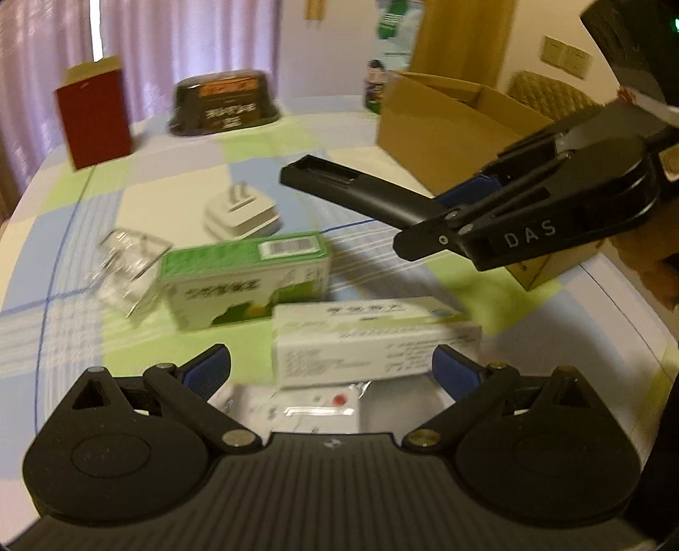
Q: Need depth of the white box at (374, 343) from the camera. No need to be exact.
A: Roughly 16 cm
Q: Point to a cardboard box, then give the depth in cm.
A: (450, 123), 32 cm
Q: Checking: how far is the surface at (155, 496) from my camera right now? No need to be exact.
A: Roughly 4 cm
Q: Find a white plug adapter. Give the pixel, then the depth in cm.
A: (240, 212), 28 cm
